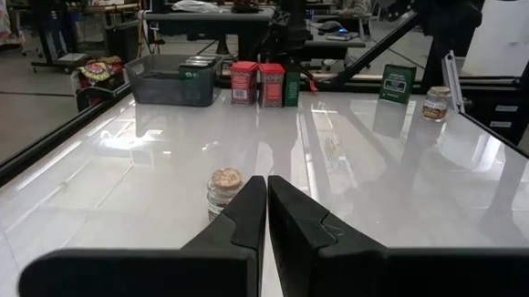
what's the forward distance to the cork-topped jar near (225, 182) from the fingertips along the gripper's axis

15.3cm

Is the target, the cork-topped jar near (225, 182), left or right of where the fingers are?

left

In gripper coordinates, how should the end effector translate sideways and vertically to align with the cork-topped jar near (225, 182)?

left 2.4cm / down 8.3cm

